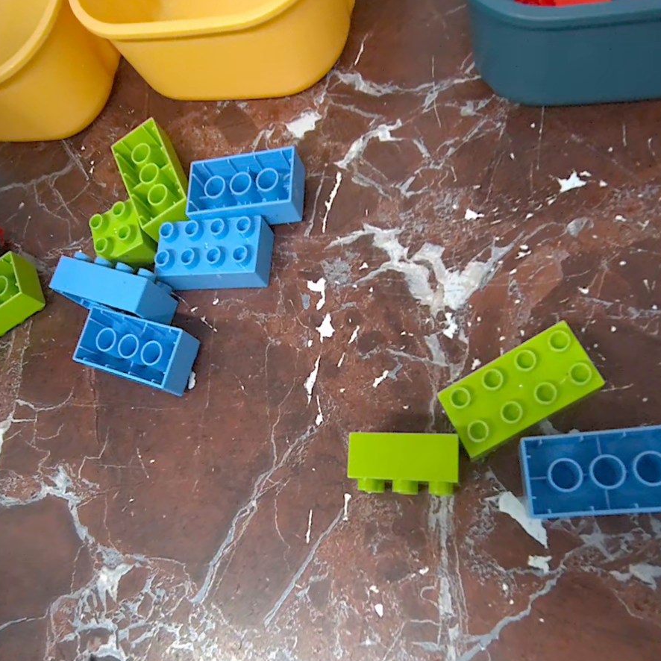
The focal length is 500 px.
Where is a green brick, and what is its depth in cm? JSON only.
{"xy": [542, 375], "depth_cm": 22.2}
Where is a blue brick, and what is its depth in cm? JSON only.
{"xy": [612, 471], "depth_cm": 21.0}
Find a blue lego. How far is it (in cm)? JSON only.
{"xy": [144, 351], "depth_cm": 27.6}
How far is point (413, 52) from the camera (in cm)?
29.4
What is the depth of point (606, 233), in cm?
24.5
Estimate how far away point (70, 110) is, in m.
0.33
